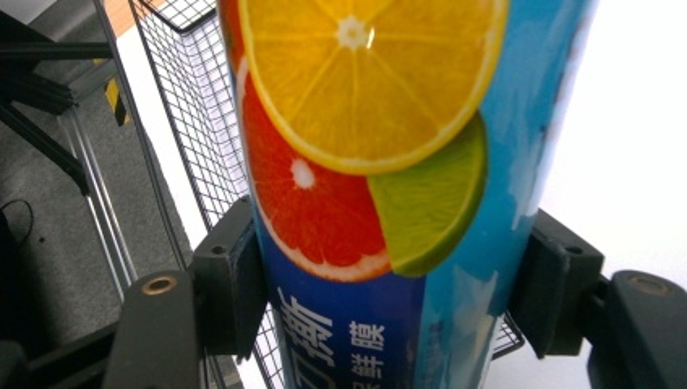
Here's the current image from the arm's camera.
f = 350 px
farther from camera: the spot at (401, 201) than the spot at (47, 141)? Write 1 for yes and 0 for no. 0
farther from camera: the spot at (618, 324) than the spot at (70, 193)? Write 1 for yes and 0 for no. 0
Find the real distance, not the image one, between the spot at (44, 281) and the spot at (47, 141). Roughly 19.1 inches
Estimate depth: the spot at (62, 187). Roughly 49.5 inches
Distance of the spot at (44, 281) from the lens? Roughly 47.7 inches
